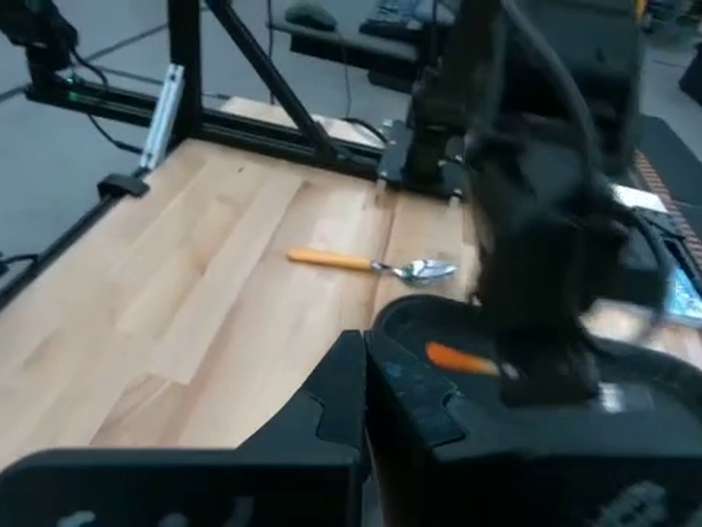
Question: distance pixel (676, 350) and pixel (120, 360)
Report lengths in centimetres.
Answer: 59.4

Question: How far is pixel (650, 415) from me, looking through this camera, in centimetres?
Answer: 47.6

Question: Which is further off, pixel (120, 360) or pixel (594, 66)?
Answer: pixel (120, 360)

Question: Give me the depth of pixel (676, 350). Report lengths in centimetres.
Answer: 55.4

Question: Estimate depth: pixel (353, 354). Report lengths in centimetres.
Answer: 9.0

Question: So how far is pixel (650, 415) from pixel (312, 360), in centimetres?
Answer: 33.5

Question: What's the as-the-crow-flies distance from pixel (353, 354) to pixel (594, 66), in centimetres?
Answer: 23.5

Question: Guess how far pixel (312, 360) is from the lens. Report lengths in centimetres.
Answer: 45.4

